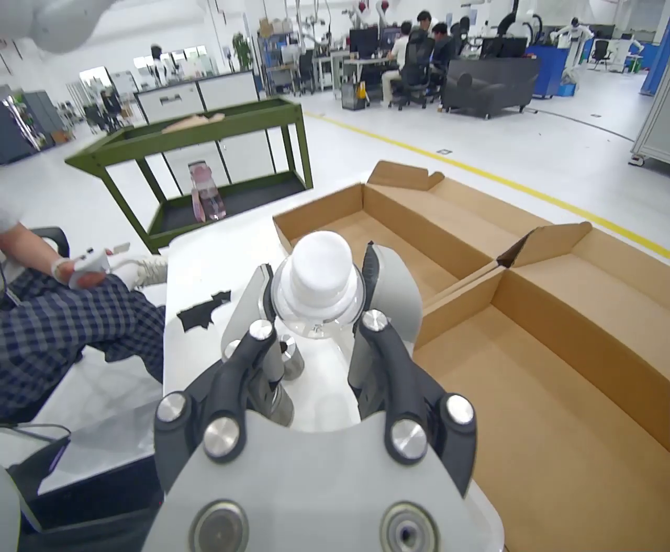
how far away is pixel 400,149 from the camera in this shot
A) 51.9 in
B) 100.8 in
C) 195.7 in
B
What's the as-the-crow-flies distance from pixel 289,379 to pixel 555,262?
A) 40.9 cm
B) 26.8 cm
A
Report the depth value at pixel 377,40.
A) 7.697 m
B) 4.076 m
B
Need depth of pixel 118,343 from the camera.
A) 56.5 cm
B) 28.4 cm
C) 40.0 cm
A
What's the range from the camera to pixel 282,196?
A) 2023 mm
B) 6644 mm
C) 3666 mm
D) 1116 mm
D
